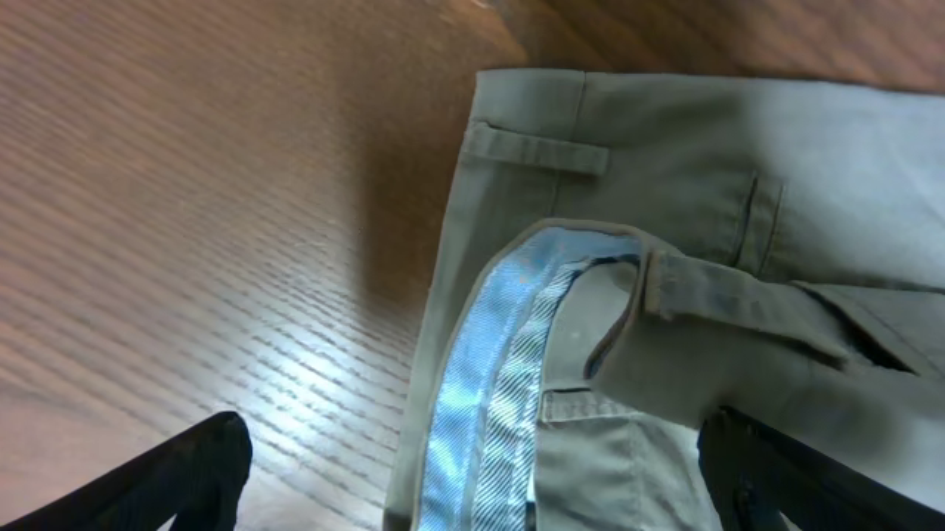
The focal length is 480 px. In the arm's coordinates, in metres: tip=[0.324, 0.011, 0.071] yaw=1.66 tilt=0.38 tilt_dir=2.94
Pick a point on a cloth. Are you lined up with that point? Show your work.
Cloth: at (775, 174)
Going straight down, the gripper lands at: (447, 336)
Gap right in the image ≈ 0.123 m
Gap up in the image ≈ 0.061 m
Image right, in the arm's axes = (cos(yaw), sin(yaw)) = (cos(1.66), sin(1.66)) = (-0.089, 0.996)
Image up, in the arm's axes = (-sin(yaw), cos(yaw)) = (-0.996, -0.089)
Move = gap right × image right + gap up × image up = 0.123 × (-0.089, 0.996) + 0.061 × (-0.996, -0.089) = (-0.072, 0.117) m
Goal = tip + move = (0.324, 0.011) + (-0.072, 0.117) = (0.252, 0.128) m
Length of the move = √((-0.072)² + 0.117²) = 0.137 m
Lined up (within 0.02 m)? 0.137 ≥ 0.02, so no
